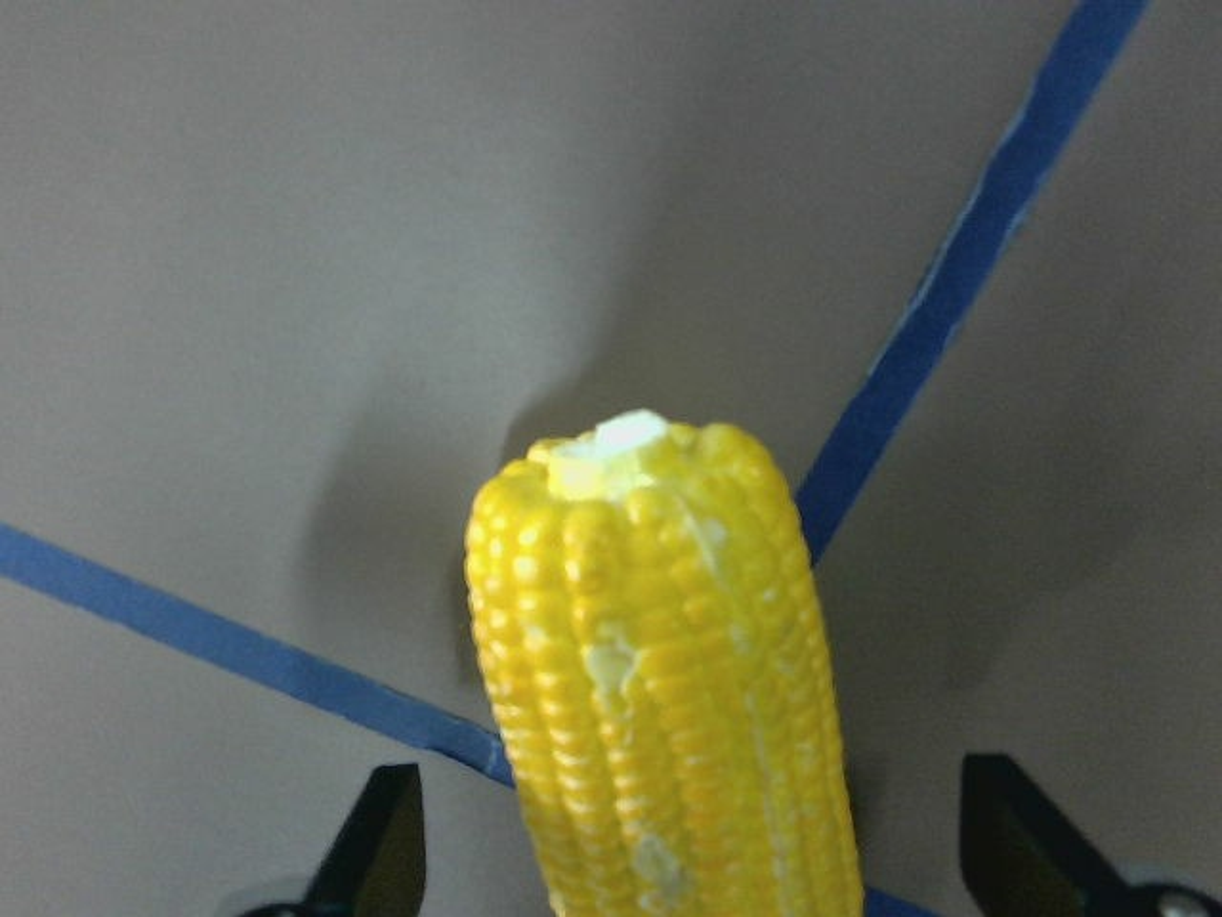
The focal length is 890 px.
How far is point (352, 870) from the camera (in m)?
0.113
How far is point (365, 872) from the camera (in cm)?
11.4
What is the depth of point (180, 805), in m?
0.170
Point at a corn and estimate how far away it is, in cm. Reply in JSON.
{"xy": [646, 621], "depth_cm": 11.9}
